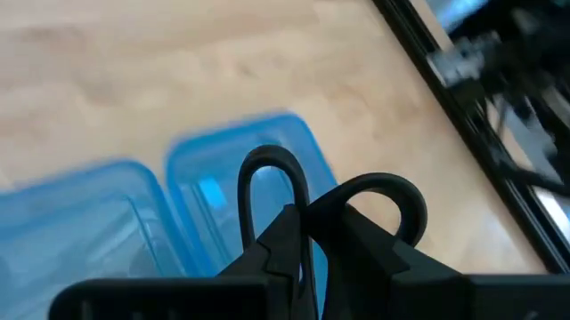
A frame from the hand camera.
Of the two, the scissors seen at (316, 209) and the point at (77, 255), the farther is the point at (77, 255).
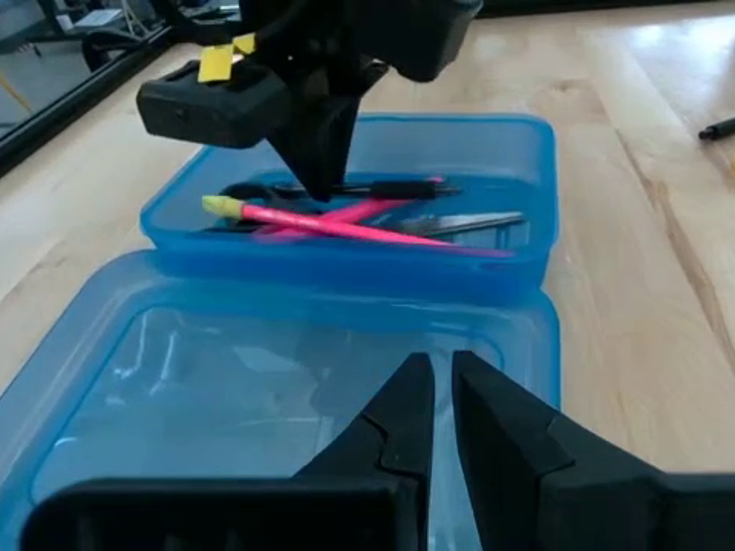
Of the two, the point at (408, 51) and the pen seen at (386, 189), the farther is the pen seen at (386, 189).
